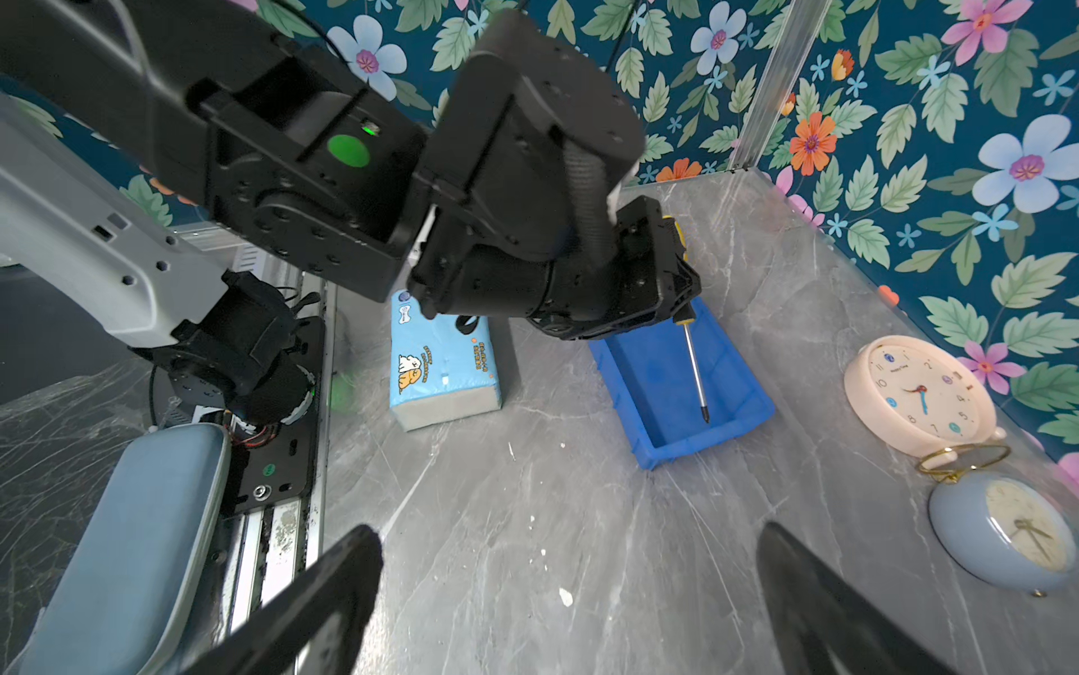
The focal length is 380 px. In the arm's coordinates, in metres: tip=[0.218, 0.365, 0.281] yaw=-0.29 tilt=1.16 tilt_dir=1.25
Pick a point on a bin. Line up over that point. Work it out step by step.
Bin: at (700, 445)
Going straight down, the gripper lands at: (541, 624)
Error right in the image ≈ 0.133 m
Error up in the image ≈ 0.112 m
Image right, in the arm's axes = (cos(yaw), sin(yaw)) = (cos(-0.29), sin(-0.29)) = (0.958, -0.286)
Image up, in the arm's axes = (-sin(yaw), cos(yaw)) = (0.286, 0.958)
Move = error right × image right + error up × image up = 0.133 × (0.958, -0.286) + 0.112 × (0.286, 0.958) = (0.159, 0.069) m
Target = tip + move = (0.218, 0.365) + (0.159, 0.069) = (0.377, 0.434) m
Length of the move = √(0.159² + 0.069²) = 0.173 m
Lined up before the move (within 0.02 m)? 0.173 ≥ 0.02, so no
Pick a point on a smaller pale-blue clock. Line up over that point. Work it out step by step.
Smaller pale-blue clock: at (1005, 532)
Going straight down, the gripper lands at: (541, 624)
Error right in the image ≈ 0.373 m
Error up in the image ≈ 0.048 m
Image right, in the arm's axes = (cos(yaw), sin(yaw)) = (cos(-0.29), sin(-0.29)) = (0.958, -0.286)
Image up, in the arm's axes = (-sin(yaw), cos(yaw)) = (0.286, 0.958)
Move = error right × image right + error up × image up = 0.373 × (0.958, -0.286) + 0.048 × (0.286, 0.958) = (0.371, -0.061) m
Target = tip + move = (0.218, 0.365) + (0.371, -0.061) = (0.589, 0.304) m
Length of the move = √(0.371² + (-0.061)²) = 0.376 m
Lined up before the move (within 0.02 m)? 0.376 ≥ 0.02, so no
